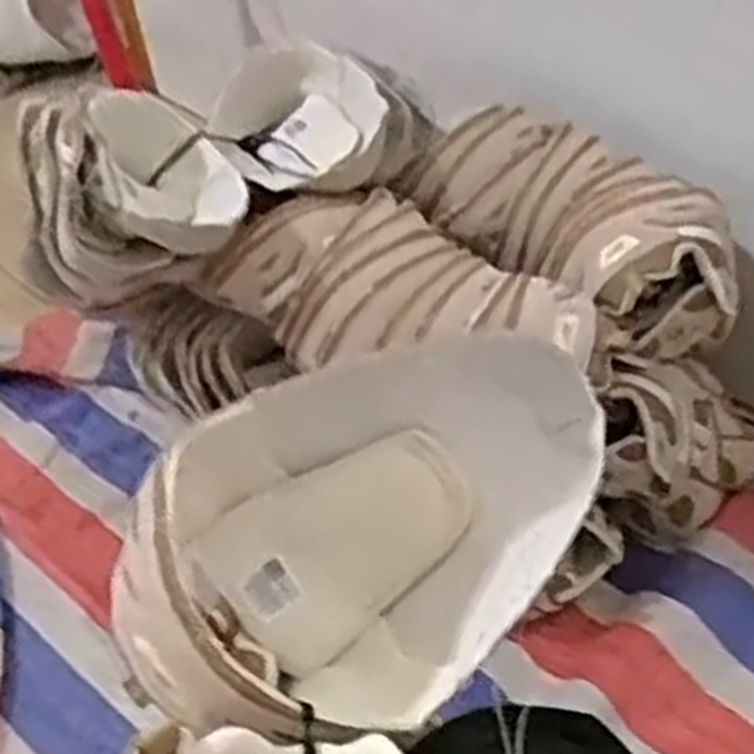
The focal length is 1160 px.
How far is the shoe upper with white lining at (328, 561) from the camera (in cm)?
56.4
